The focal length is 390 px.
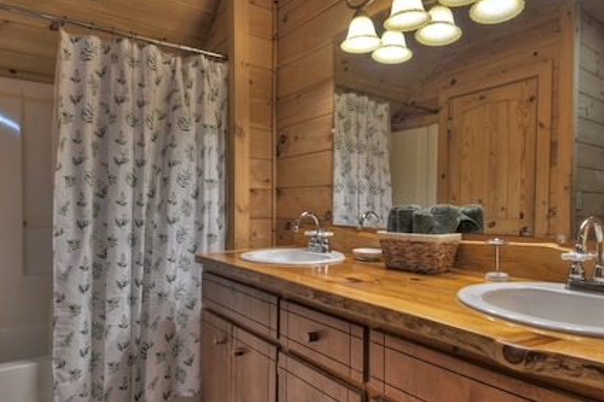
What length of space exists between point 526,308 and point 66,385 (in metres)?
1.84

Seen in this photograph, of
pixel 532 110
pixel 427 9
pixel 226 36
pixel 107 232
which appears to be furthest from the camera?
pixel 226 36

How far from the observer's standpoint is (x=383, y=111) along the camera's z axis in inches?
65.7

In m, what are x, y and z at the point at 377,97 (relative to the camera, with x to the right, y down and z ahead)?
(0.33, -0.44, 1.70)

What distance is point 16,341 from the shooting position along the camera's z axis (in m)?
2.20

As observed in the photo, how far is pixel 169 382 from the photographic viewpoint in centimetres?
200

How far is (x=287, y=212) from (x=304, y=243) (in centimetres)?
23

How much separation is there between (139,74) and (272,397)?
1561 millimetres

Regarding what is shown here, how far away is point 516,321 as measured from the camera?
70 cm

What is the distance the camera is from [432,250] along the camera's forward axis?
123 cm

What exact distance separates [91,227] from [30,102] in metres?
1.00

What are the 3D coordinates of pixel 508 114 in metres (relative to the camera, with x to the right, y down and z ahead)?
(0.65, -0.27, 1.23)

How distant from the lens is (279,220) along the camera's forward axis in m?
2.27

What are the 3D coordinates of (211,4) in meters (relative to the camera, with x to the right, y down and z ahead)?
(-0.51, -1.11, 2.31)

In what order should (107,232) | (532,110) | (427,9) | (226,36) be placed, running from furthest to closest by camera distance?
1. (226,36)
2. (107,232)
3. (427,9)
4. (532,110)

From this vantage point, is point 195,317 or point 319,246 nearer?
point 319,246

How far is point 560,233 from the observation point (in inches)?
43.9

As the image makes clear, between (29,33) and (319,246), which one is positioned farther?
(29,33)

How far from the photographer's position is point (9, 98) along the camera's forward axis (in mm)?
2206

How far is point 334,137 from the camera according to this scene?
1.90 metres

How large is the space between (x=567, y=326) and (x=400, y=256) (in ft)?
2.17

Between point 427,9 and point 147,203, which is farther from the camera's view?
point 147,203

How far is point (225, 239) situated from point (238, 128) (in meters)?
0.61
